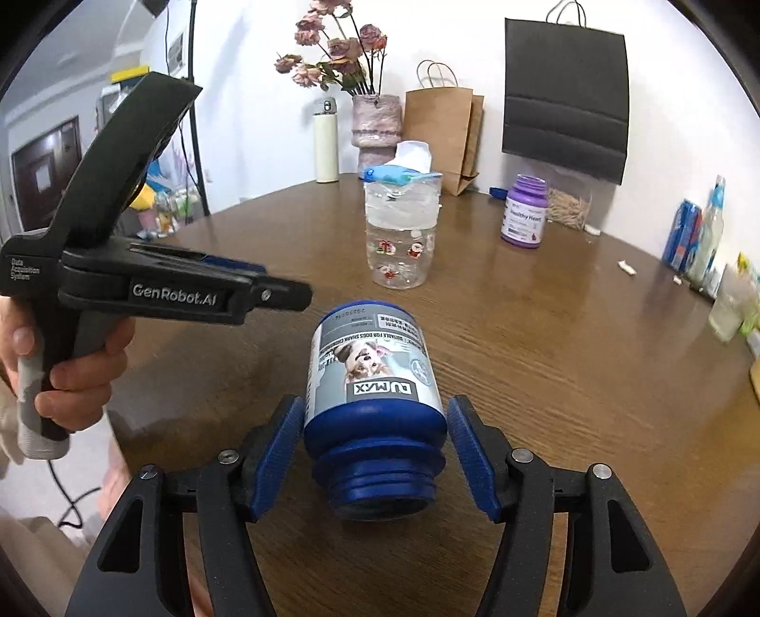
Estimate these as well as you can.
The flower vase doesn't move. Which way, right or left, does the white label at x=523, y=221 need to travel in the image to reach it?
left
For the blue jar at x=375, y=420 to reach the flower vase, which vertical direction in the image does it need to move?
up
Relative position in the image: is the blue jar right or left of the white label?
left
Quick check: is the blue jar more than 5 inches wide? Answer yes or no.
no
depth relative to the camera, the flower vase vs the blue jar: farther or closer?
farther
Along the camera's depth axis, is the white label farther or closer than the blue jar?
farther
Vertically in the frame, which direction is the white label from the blue jar: down or up?
up
